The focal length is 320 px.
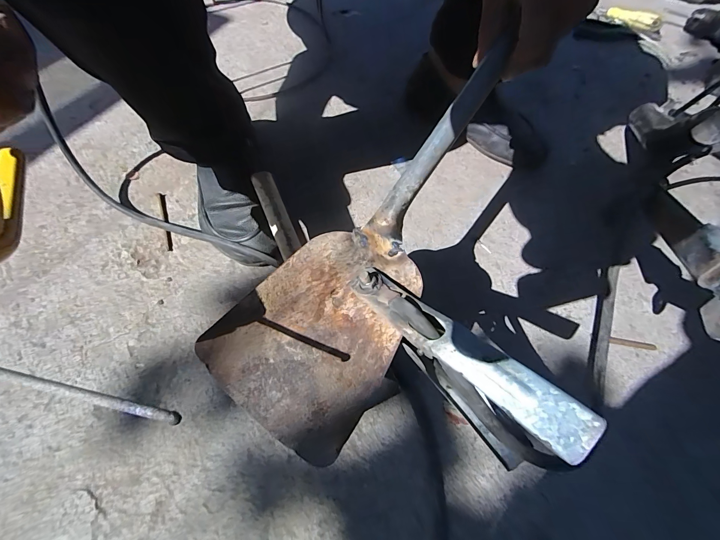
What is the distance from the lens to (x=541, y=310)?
16.73 inches

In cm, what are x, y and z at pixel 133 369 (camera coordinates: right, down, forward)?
(-25.3, 11.1, 36.3)

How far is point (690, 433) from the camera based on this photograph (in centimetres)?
36.4

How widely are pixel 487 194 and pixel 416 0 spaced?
0.606 meters

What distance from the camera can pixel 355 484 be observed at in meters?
0.327

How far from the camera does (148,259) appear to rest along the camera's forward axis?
0.422m

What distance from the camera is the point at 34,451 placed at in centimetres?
32.3

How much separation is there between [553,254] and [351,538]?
0.418 metres

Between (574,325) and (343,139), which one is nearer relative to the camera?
(574,325)

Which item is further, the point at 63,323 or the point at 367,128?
the point at 367,128

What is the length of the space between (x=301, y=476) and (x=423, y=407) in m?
0.145

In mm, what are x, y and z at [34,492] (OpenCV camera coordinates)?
(-309, 211, 309)

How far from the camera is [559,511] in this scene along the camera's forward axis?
327 millimetres

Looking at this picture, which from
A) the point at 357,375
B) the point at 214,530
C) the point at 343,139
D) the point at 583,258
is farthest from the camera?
the point at 343,139

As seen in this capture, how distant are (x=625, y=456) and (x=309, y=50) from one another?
0.784m

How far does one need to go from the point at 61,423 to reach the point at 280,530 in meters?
0.251

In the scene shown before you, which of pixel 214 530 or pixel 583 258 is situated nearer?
pixel 214 530

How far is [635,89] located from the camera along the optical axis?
628 mm

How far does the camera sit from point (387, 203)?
254 millimetres

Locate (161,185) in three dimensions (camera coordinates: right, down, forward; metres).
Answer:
(-0.288, -0.123, 0.472)

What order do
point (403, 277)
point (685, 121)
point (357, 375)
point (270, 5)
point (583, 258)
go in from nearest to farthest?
point (357, 375), point (403, 277), point (685, 121), point (583, 258), point (270, 5)

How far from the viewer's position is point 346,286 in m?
0.255

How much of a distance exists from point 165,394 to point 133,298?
130 millimetres
